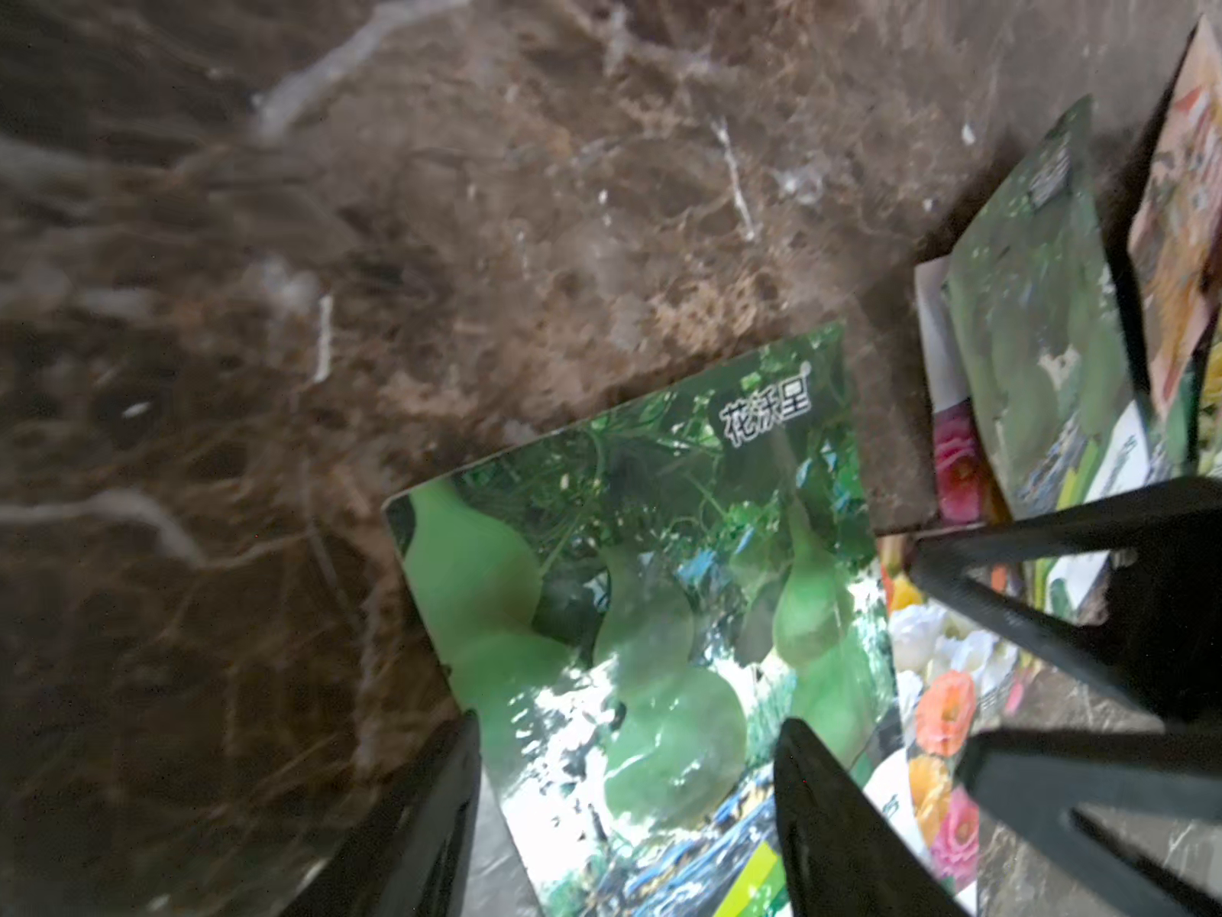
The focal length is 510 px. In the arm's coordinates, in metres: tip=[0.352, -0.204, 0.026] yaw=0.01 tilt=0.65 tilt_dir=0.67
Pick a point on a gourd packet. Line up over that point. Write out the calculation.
Gourd packet: pixel (629, 572)
Spot straight below the gripper: (581, 706)
Error right in the image ≈ 0.011 m
Error up in the image ≈ 0.026 m
Image right, in the arm's axes = (cos(yaw), sin(yaw)) = (cos(0.01), sin(0.01)) = (1.000, 0.010)
Image up, in the arm's axes = (-sin(yaw), cos(yaw)) = (-0.010, 1.000)
Move = error right × image right + error up × image up = 0.011 × (1.000, 0.010) + 0.026 × (-0.010, 1.000) = (0.011, 0.026) m
New position = tip + move = (0.352, -0.204) + (0.011, 0.026) = (0.363, -0.178) m
Length of the move = √(0.011² + 0.026²) = 0.028 m
Lined up to begin with (within 0.02 m)? 0.028 ≥ 0.02, so no
